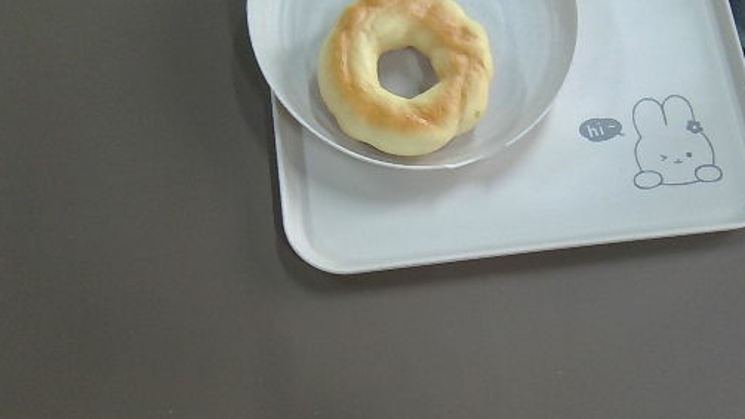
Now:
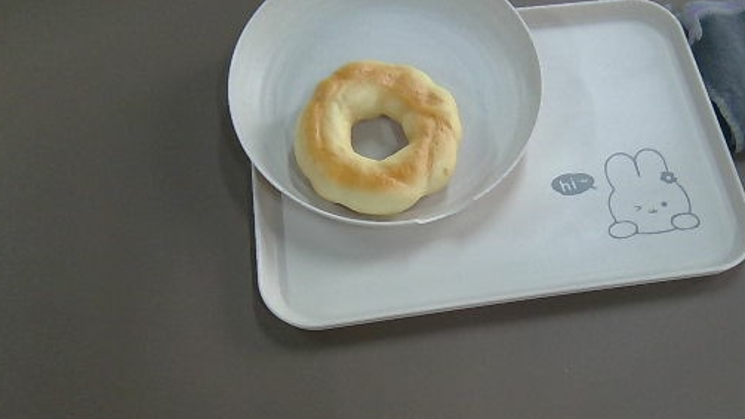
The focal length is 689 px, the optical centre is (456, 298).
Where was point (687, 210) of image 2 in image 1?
[711, 162]
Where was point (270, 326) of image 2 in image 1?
[294, 268]
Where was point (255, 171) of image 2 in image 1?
[275, 100]
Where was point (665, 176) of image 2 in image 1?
[691, 126]
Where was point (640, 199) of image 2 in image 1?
[666, 148]
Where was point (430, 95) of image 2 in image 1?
[463, 29]
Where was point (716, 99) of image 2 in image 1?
out of view
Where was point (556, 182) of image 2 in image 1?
[583, 127]
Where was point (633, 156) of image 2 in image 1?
[661, 102]
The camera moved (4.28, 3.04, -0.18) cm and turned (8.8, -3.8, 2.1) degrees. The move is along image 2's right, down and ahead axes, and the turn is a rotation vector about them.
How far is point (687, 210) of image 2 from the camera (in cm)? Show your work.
In image 1: (711, 162)
Lens distortion: small
Without the rotation = (711, 162) rotated by (-8.8, 3.8, -2.1) degrees = (755, 257)
Parallax in x = 755 - 687 = 68 px
Pixels from centre = 755 - 456 = 299 px
Depth = (focal length · move right - pixels from centre · move ahead) / parallax = (689 · 4.28 - 299 · (-0.18)) / 68 = (2948.92 - (-53.82)) / 68 = 3002.74 / 68 = 44.2 cm
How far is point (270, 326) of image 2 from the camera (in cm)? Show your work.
In image 1: (294, 268)
Lens distortion: small
Without the rotation = (294, 268) rotated by (-8.8, 3.8, -2.1) degrees = (342, 379)
Parallax in x = 342 - 270 = 72 px
Pixels from centre = 342 - 456 = -114 px
Depth = (focal length · move right - pixels from centre · move ahead) / parallax = (689 · 4.28 - (-114) · (-0.18)) / 72 = (2948.92 - 20.52) / 72 = 2928.4 / 72 = 40.7 cm
